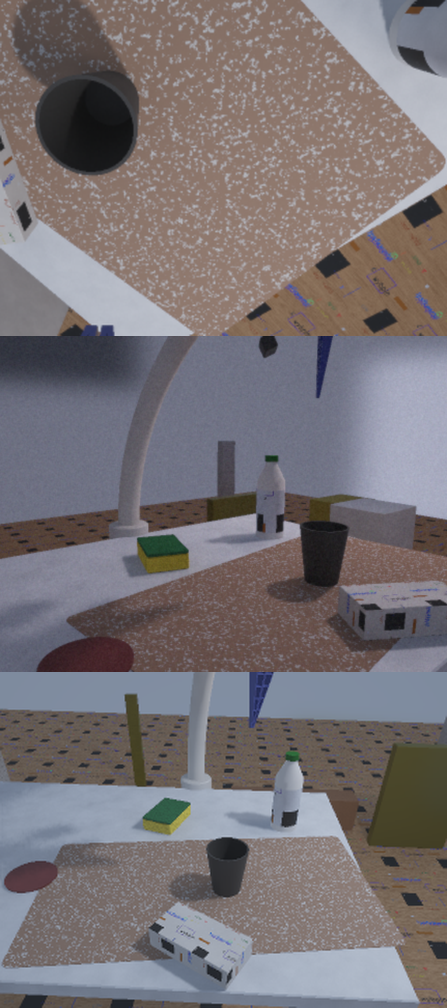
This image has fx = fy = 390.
The cup at column 89, row 122: less than 6.8 inches from camera?
No.
Is the spot at column 416, row 83 located more distant from the camera compared to the spot at column 60, row 312?
No.
Roughly how far is the spot at column 85, row 258 from the cup at column 89, row 122 in the actual scene? Tell me briefly.
Around 6.6 inches.
